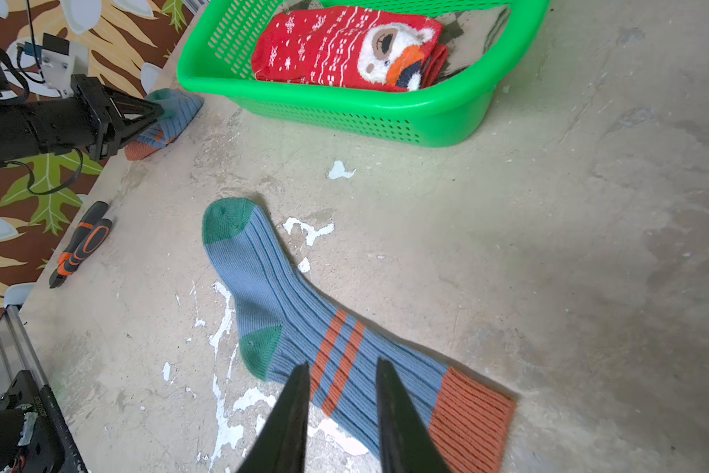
Q: Looking down from my wrist, is the flat sock at 287,298 off to my left? Format: JSON
A: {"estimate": true}
Q: Along the approach axis only, how far from the fingertips to the flat sock at 287,298, in centimetres? Format: JSON
A: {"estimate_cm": 14.2}
